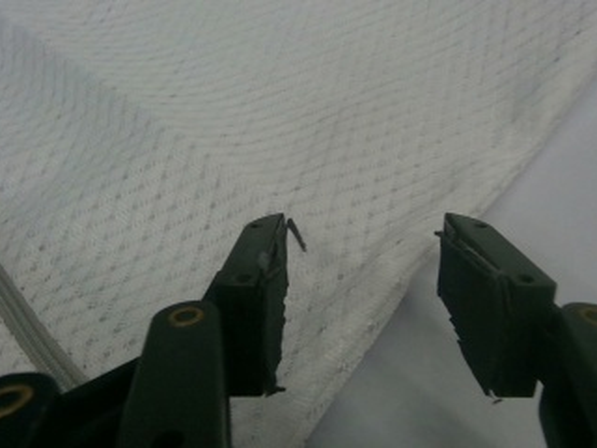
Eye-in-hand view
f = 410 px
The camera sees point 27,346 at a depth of 11cm.
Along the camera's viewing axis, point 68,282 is 12cm out.
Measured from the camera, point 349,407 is 11cm away.
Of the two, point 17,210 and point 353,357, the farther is point 17,210.
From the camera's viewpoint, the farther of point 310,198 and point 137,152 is point 137,152.
